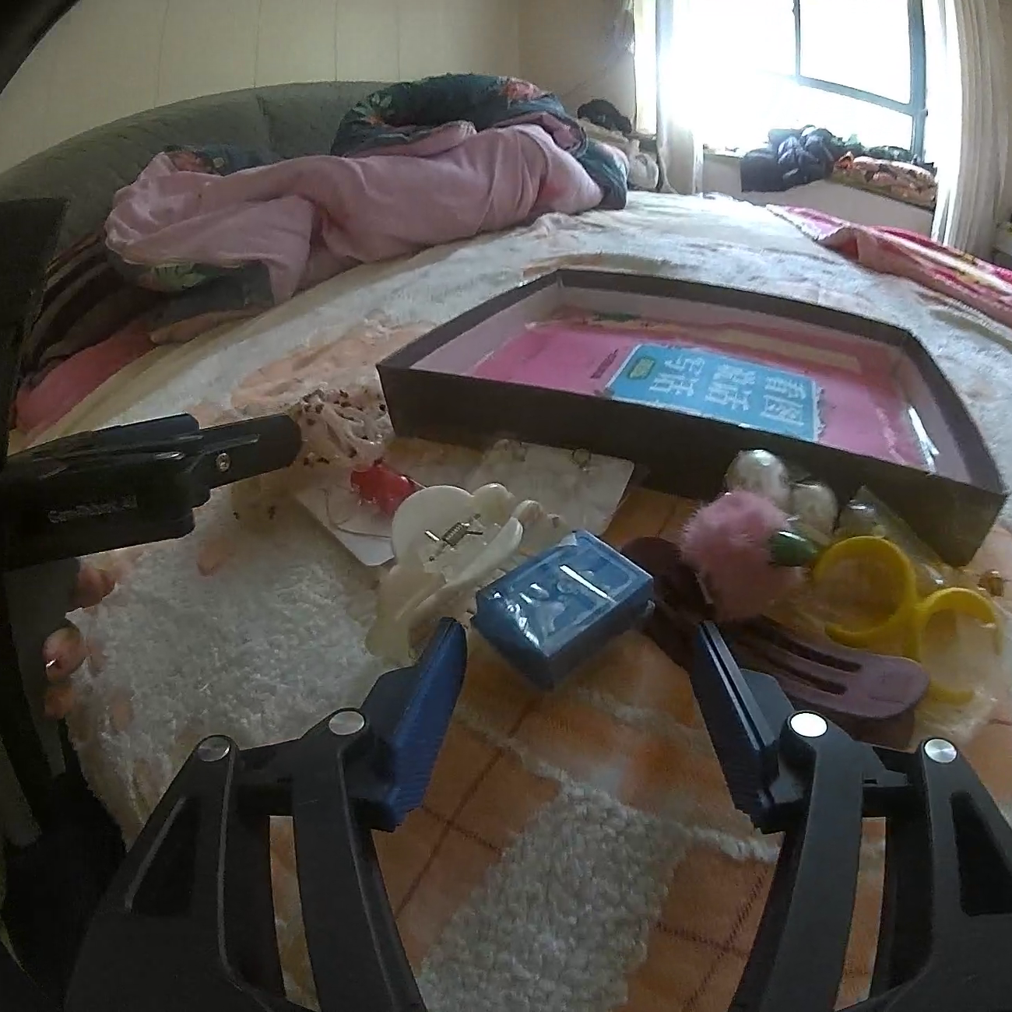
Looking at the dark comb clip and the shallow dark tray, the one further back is the shallow dark tray.
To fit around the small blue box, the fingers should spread 3cm.
